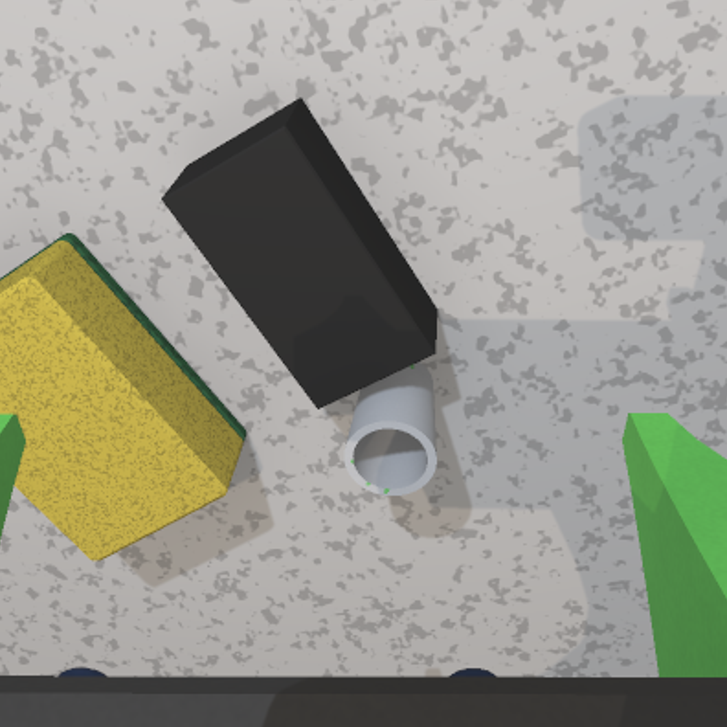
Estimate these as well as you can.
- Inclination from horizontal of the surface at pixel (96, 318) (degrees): 90
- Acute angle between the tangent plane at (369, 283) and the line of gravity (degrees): 90
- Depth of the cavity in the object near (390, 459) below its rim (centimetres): 4.3
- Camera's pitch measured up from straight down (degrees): 32
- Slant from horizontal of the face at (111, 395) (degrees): 0
